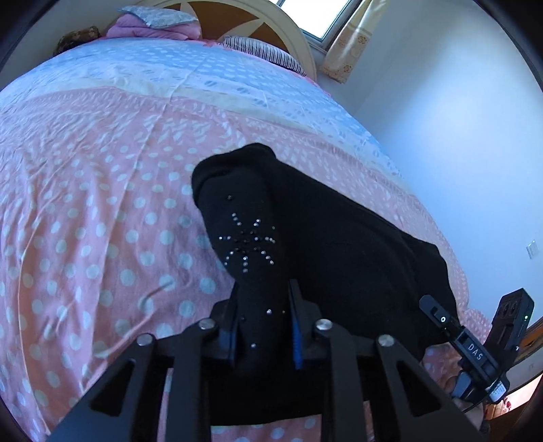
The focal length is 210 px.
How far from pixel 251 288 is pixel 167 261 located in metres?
0.064

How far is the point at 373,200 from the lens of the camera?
11.96 inches

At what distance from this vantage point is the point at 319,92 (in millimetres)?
929

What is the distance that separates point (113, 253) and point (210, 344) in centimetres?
9.2

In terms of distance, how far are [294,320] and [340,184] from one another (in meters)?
0.241

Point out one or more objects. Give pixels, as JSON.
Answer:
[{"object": "dotted bed sheet", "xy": [85, 203]}, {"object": "black pants", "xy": [339, 238]}]

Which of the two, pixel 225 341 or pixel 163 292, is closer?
pixel 225 341

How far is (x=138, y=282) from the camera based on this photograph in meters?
0.107

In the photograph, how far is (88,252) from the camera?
10.0 centimetres

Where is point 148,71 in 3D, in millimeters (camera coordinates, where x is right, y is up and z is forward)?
(-250, 344, 295)

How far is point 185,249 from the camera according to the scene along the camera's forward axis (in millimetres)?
134

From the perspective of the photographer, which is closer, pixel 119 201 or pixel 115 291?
pixel 115 291

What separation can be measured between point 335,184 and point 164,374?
0.277 meters

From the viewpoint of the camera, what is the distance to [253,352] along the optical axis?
0.247ft

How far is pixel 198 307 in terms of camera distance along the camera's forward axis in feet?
0.382

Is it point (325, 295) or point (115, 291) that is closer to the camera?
point (115, 291)

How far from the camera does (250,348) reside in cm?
7.6

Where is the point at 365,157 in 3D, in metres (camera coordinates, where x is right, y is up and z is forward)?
(0.264, 0.196, 0.479)
